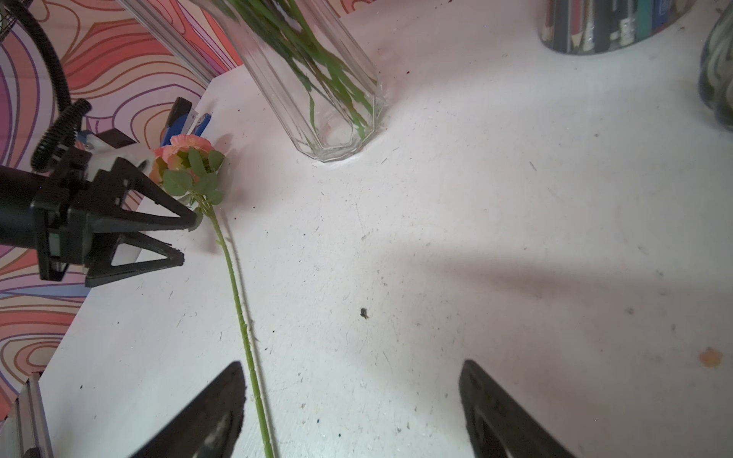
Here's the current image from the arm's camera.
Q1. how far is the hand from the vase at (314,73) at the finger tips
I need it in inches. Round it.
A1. 9

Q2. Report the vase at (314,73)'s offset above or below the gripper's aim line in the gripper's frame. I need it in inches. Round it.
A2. 4 up

